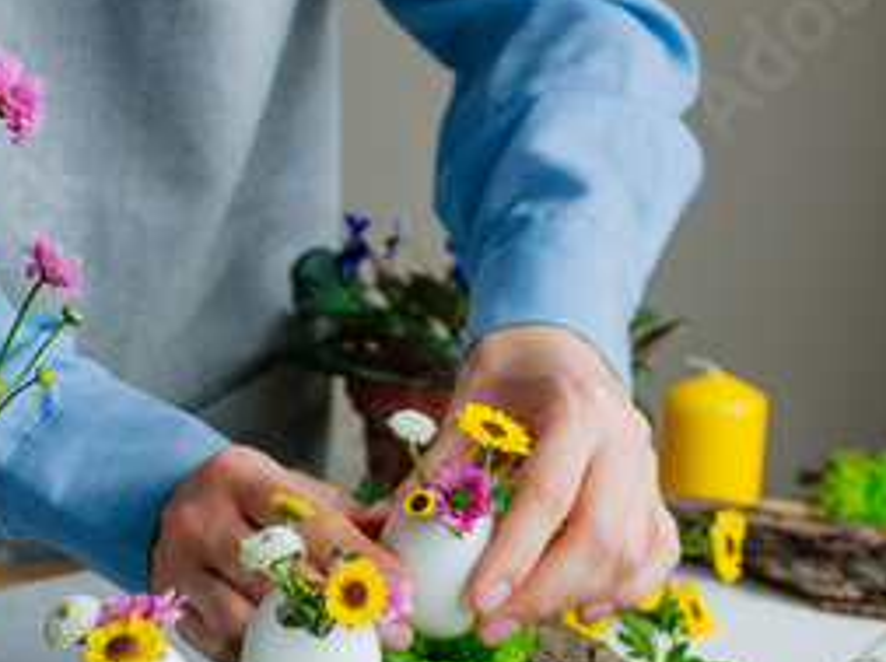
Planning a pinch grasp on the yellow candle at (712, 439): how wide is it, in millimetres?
Around 58mm across.

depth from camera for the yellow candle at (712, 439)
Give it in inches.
Estimated at 56.5in.

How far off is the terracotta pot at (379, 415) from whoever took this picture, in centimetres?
Around 131.4cm.

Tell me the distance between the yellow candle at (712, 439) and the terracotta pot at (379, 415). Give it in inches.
Around 8.9in, point to point.

